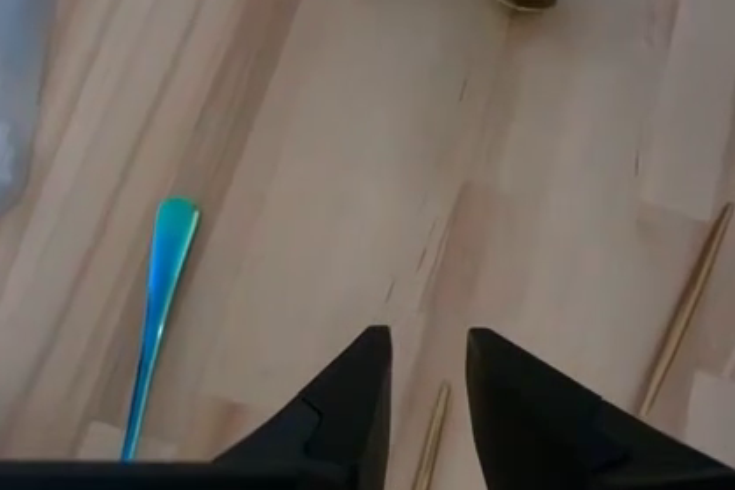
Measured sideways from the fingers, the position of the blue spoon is 0.109m to the left.
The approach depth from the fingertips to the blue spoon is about 0.161m.
